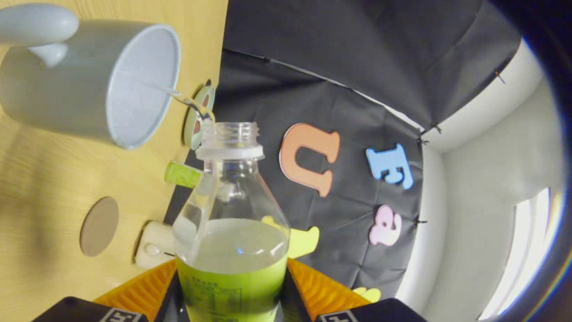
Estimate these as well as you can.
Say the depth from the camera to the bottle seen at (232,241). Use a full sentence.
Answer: Along the camera's viewing axis, the bottle seen at (232,241) is 8.7 centimeters out.
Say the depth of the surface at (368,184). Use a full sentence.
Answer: Along the camera's viewing axis, the surface at (368,184) is 104.3 centimeters out.
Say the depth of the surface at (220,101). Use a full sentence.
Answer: Along the camera's viewing axis, the surface at (220,101) is 82.4 centimeters out.
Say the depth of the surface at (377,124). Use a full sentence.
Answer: Along the camera's viewing axis, the surface at (377,124) is 114.0 centimeters out.
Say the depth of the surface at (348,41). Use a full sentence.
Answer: Along the camera's viewing axis, the surface at (348,41) is 79.8 centimeters out.
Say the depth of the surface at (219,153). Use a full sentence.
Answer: Along the camera's viewing axis, the surface at (219,153) is 9.7 centimeters out.
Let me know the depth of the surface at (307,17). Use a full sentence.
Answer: From the lens, the surface at (307,17) is about 70.3 centimeters away.
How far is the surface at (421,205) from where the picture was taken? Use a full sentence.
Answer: Seen from the camera, the surface at (421,205) lies at a depth of 120.9 centimeters.
